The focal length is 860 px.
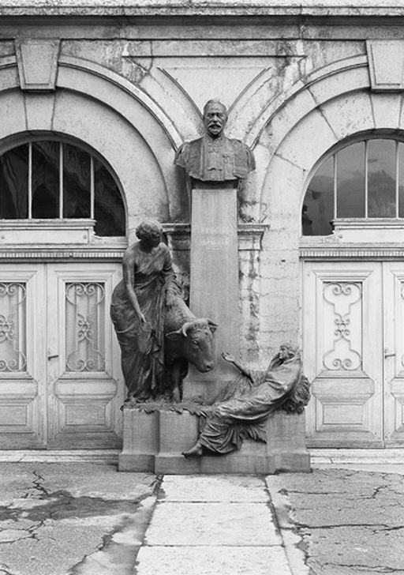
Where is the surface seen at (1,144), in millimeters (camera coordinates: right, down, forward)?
(-2274, -1622, 9742)

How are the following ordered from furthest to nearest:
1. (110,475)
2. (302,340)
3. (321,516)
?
(302,340)
(110,475)
(321,516)

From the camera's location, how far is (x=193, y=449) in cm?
816

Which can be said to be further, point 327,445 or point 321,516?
point 327,445

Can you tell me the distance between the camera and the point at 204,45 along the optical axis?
31.1 feet

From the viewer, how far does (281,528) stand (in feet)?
20.7

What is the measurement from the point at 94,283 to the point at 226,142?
2.23m

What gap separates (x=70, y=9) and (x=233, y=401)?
15.0 ft

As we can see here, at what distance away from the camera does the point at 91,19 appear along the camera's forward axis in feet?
30.9

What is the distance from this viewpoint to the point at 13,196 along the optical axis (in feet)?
32.4

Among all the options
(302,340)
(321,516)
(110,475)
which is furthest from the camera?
(302,340)

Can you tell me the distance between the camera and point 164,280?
8.67m

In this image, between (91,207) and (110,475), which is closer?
(110,475)

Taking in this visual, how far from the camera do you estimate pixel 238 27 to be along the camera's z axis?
31.1 feet

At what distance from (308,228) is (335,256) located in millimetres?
456

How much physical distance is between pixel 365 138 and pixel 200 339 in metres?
3.26

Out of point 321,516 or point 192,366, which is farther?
point 192,366

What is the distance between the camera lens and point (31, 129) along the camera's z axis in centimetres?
961

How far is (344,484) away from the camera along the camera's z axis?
782 cm

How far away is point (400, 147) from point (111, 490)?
16.8 ft

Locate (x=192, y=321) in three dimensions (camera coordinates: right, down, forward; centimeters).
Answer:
(-9, 33, 836)

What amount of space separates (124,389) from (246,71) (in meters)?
3.79

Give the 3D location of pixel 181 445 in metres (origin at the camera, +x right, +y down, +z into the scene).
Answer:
(-0.20, 1.53, 8.32)
